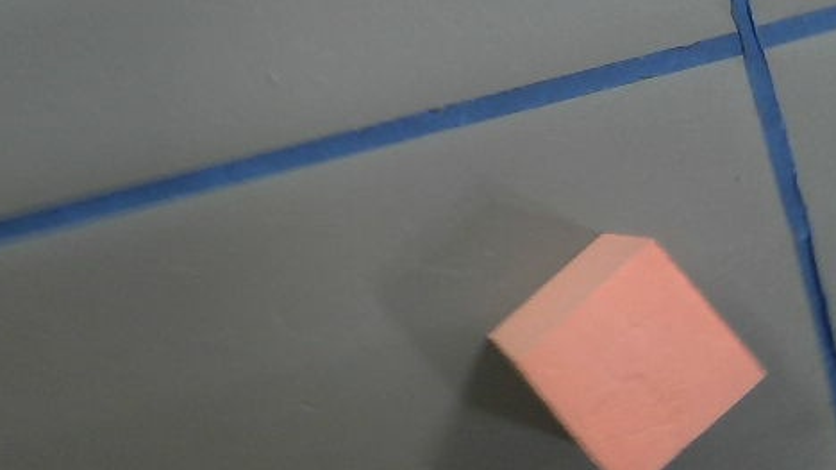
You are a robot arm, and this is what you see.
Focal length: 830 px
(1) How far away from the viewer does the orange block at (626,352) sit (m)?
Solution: ~0.274 metres.
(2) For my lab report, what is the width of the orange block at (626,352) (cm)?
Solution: ~6.3 centimetres.
